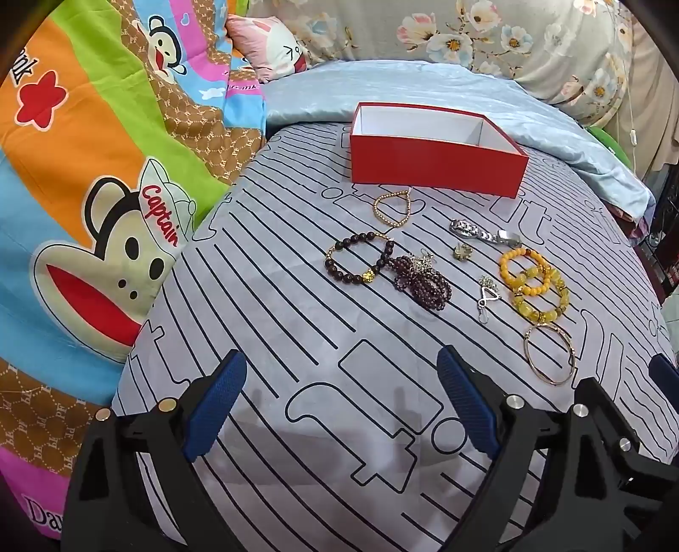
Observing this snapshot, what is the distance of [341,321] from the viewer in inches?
7.89

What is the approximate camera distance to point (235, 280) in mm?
230

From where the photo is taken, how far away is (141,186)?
213 mm

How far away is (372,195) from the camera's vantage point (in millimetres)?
299

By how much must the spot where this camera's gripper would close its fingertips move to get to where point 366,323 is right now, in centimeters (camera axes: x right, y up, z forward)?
(2.1, -0.2, 6.7)

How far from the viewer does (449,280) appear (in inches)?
8.59

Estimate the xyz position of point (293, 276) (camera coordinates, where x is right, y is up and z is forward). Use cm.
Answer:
(-4.1, 0.0, 23.1)

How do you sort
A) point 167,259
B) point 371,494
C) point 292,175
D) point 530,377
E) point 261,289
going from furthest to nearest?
point 292,175 > point 167,259 > point 261,289 > point 530,377 > point 371,494

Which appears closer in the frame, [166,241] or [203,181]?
[166,241]

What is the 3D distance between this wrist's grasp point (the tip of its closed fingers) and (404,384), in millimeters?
69

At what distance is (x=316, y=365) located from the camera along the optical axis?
17.9 cm

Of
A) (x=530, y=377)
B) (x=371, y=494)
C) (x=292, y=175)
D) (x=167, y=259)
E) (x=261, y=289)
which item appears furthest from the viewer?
(x=292, y=175)

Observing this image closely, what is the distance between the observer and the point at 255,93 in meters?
0.50

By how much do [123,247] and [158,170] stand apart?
0.349 ft

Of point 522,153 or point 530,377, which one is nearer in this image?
point 530,377

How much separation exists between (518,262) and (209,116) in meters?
0.54

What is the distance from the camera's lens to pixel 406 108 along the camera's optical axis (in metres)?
0.38

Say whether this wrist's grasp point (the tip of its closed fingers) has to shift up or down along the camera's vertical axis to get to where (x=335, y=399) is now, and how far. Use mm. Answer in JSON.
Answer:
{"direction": "down", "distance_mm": 48}

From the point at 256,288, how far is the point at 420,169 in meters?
0.23

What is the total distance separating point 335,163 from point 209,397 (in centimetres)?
35.0

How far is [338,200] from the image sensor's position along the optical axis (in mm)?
293

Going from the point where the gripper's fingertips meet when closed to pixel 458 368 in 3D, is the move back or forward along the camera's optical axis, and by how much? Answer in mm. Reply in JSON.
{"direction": "back", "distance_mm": 39}

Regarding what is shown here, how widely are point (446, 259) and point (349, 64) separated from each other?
106.4 cm

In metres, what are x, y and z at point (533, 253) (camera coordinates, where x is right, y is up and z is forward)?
(0.210, 0.024, 0.225)

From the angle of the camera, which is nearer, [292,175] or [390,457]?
[390,457]

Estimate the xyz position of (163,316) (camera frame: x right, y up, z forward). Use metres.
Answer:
(-0.167, -0.039, 0.205)

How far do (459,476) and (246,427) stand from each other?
0.15 meters
